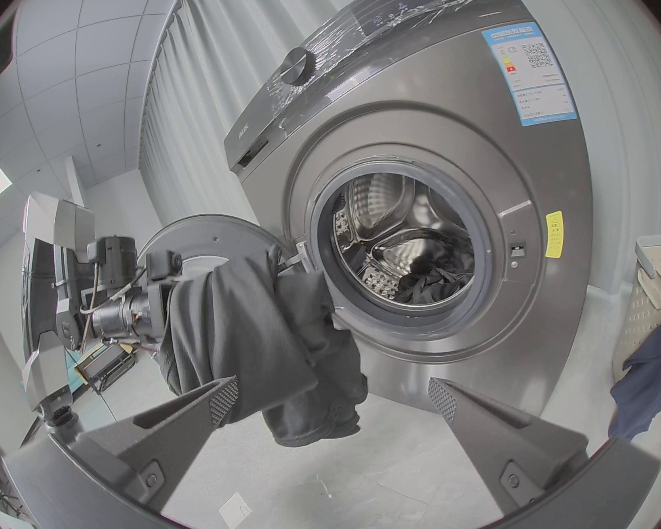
2 in: is point column 231, row 342 farther than that from the camera?
Answer:
Yes
Compared with point column 217, row 169, is point column 271, row 320 closer to the camera?
Answer:
Yes
How much distance separates the camera from point column 479, row 245?
Answer:
That's 8.9 in.
Find the depth of point column 373, row 396.
Answer:
22.5 in.
How far is point column 185, row 363 from where the picture was taken?
Answer:
It's about 4.9 in away.
